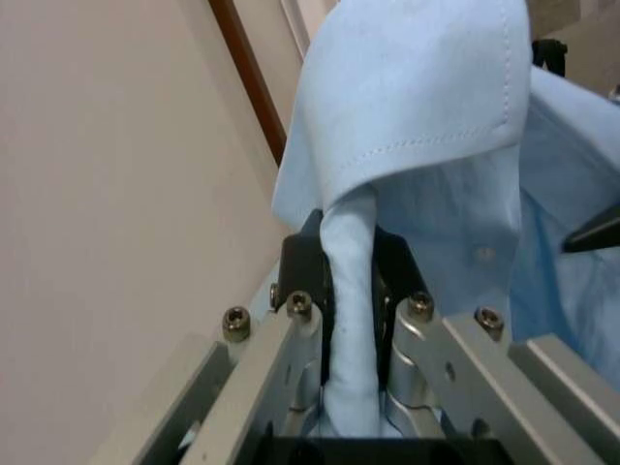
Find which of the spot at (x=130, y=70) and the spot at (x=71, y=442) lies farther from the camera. Probably the spot at (x=130, y=70).
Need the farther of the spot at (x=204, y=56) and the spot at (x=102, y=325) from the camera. The spot at (x=204, y=56) is further.
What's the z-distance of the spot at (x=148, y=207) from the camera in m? Looks like 0.563 m.
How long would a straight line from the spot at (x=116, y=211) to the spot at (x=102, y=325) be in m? They're about 0.139 m apart.
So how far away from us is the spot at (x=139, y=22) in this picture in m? 0.599 m from the camera.
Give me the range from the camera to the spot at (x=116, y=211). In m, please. Somewhere near 0.516 m.
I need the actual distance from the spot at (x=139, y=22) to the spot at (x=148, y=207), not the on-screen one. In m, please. Straight line: 0.275 m.
